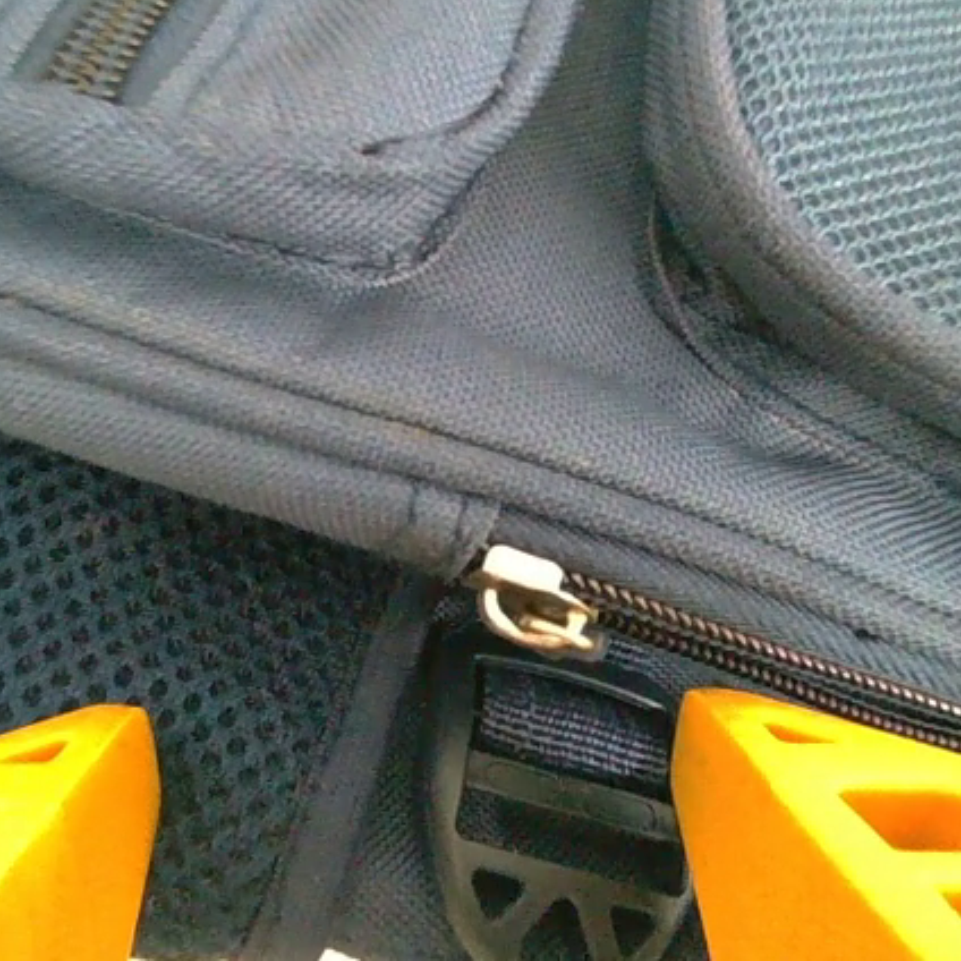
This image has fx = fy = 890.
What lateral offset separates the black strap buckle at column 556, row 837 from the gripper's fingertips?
Laterally, the black strap buckle at column 556, row 837 lies away from the gripper tips by 1.6 centimetres to the right.
